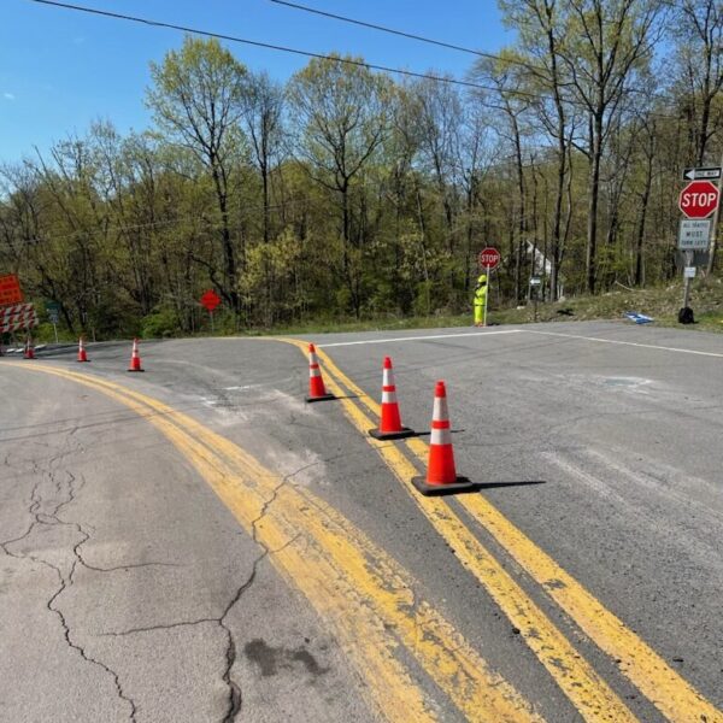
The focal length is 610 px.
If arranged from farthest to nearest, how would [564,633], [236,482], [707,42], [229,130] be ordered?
[229,130] > [707,42] > [236,482] > [564,633]

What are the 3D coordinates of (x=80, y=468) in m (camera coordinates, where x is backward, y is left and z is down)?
(-5.96, 2.76, 1.04)

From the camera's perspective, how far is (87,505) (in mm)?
4836

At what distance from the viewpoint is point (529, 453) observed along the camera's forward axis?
207 inches

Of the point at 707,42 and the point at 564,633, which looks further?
the point at 707,42

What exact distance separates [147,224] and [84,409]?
120ft

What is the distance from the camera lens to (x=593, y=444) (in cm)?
545

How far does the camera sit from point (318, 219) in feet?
141

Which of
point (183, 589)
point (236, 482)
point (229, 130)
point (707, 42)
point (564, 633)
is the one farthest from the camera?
point (229, 130)

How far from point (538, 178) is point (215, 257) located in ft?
82.6

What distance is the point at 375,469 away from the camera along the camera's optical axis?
16.8 ft

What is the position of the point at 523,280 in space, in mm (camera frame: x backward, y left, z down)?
(-51781, -13803, -6927)

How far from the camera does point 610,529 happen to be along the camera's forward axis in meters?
3.70

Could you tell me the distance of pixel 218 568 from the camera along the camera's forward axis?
3.56 meters

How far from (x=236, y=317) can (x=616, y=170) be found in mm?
25950

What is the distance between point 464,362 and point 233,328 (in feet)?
93.9

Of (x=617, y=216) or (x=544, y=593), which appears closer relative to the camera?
(x=544, y=593)

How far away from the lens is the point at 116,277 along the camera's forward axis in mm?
44906

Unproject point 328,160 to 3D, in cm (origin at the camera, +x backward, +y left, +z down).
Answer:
(-3997, 218, -1319)

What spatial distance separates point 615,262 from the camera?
4053 centimetres

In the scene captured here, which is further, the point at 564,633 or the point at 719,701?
the point at 564,633

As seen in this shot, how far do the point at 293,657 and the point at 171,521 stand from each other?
200 centimetres

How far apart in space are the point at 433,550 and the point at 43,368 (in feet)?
52.4
